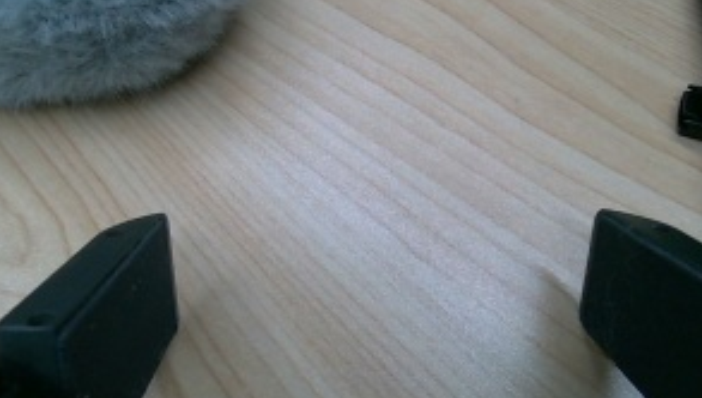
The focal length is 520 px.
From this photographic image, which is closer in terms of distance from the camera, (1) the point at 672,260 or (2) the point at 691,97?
(1) the point at 672,260

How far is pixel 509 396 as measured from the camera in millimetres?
96

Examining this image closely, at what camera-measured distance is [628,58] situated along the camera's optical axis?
13.8 cm

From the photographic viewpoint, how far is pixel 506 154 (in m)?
0.123

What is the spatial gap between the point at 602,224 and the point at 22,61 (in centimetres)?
11.8

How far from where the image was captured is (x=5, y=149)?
11.8cm

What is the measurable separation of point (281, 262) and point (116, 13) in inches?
2.40

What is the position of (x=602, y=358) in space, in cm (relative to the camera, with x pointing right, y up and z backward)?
(4.8, -3.0, -10.1)

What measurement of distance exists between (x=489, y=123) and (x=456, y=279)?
0.136 feet

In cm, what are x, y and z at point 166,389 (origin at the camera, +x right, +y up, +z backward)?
(-3.4, -3.5, -9.5)

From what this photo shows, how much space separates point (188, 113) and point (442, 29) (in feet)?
0.232

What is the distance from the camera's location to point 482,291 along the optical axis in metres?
0.106

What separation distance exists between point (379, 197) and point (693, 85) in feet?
0.286

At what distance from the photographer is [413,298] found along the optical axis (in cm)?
10.5

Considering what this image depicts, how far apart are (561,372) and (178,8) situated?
106mm

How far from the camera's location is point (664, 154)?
0.406 feet

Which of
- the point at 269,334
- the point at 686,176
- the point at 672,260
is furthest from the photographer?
the point at 686,176

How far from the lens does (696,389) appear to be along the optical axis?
66 mm

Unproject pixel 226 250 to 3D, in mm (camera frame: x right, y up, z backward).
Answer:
(-26, -11, -109)

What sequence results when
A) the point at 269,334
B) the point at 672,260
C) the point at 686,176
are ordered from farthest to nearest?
the point at 686,176, the point at 269,334, the point at 672,260

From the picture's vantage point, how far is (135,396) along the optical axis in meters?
0.071

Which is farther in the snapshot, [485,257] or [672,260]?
[485,257]

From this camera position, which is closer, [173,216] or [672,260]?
[672,260]
